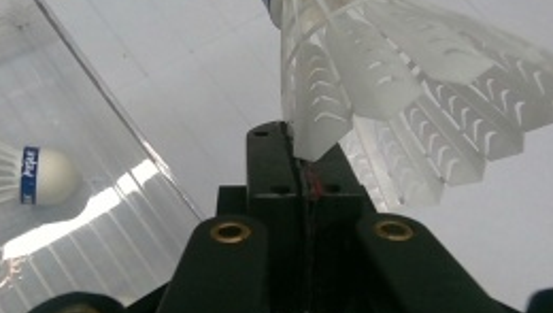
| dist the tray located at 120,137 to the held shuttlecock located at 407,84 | 17.8 cm |
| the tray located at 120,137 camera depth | 23.8 cm |
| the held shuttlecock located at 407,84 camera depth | 9.7 cm |
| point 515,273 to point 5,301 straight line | 25.2 cm |
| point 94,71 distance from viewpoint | 25.1 cm |
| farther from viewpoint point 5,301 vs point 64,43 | point 64,43 |
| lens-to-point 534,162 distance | 27.7 cm |
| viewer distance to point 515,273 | 24.5 cm |
